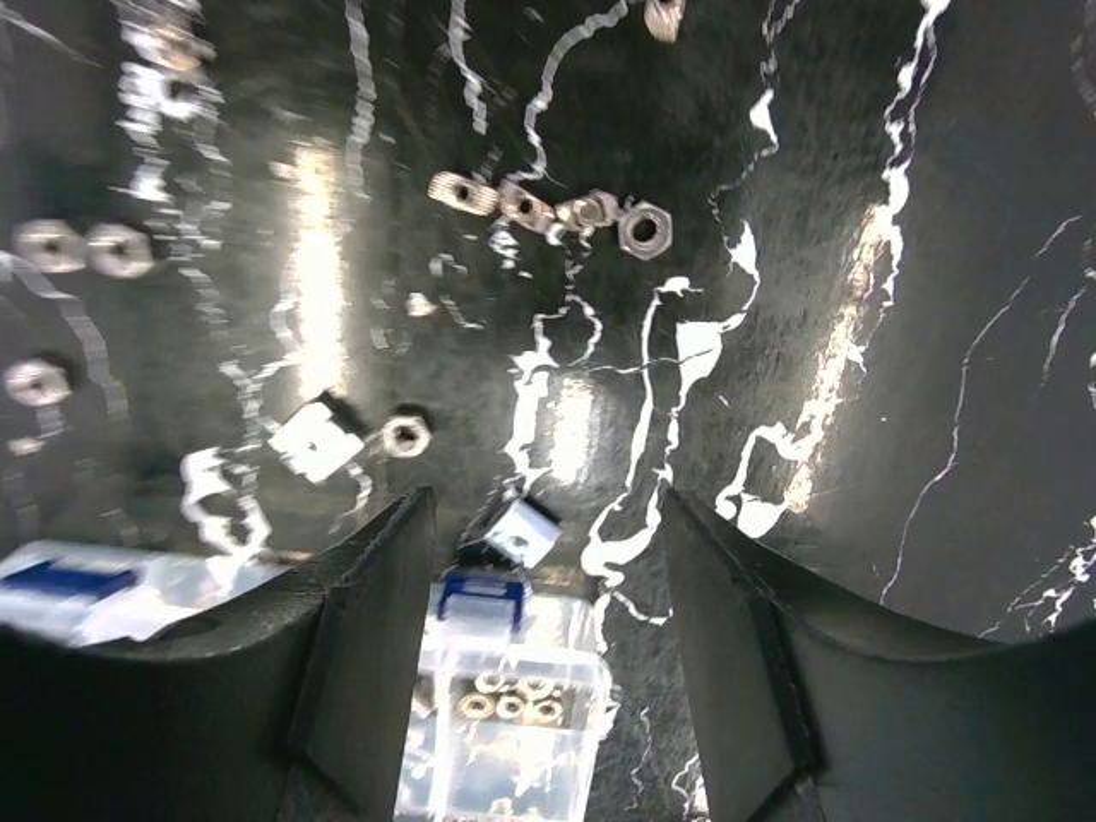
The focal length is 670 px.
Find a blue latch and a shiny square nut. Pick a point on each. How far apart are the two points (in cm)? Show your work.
Blue latch: at (47, 577), depth ~ 18.7 cm
Shiny square nut: at (458, 192), depth ~ 17.3 cm
Gap across the image ~ 15.7 cm
Depth gap = 18.7 - 17.3 = 1.4 cm
Total distance = sqrt(gap across the image**2 + depth gap**2) = sqrt(15.7**2 + 1.4**2) = 15.8 cm
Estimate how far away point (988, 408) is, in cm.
19.9
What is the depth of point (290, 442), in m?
0.201
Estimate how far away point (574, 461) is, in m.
0.209
